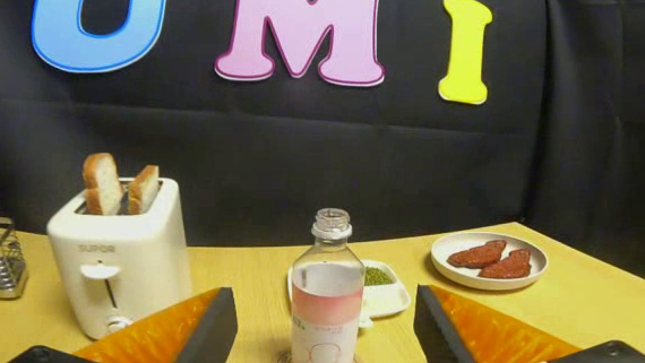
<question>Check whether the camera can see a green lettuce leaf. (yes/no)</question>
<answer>No.</answer>
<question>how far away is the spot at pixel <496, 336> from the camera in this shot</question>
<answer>Its depth is about 10.4 centimeters.</answer>
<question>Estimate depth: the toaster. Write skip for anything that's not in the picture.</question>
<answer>The depth is 28.5 centimeters.</answer>
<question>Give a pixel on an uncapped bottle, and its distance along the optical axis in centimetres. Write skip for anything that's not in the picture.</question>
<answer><326, 307>, 26.4 centimeters</answer>
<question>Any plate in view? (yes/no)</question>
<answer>Yes.</answer>
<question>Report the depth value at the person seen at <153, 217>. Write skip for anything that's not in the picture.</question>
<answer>skip</answer>
